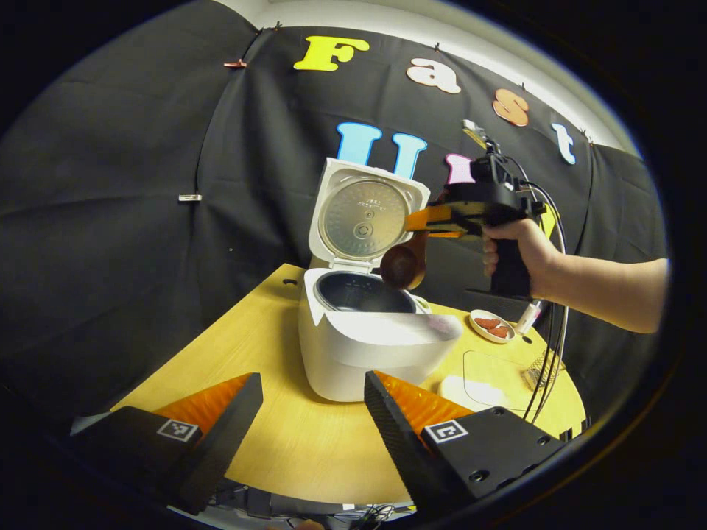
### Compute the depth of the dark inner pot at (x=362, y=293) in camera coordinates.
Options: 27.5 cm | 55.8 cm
55.8 cm

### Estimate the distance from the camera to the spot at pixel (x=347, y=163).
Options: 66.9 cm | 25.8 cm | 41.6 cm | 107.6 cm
41.6 cm

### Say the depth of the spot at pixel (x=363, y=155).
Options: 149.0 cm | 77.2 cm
77.2 cm

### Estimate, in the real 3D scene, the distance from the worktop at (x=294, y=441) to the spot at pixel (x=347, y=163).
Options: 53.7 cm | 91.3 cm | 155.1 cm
53.7 cm

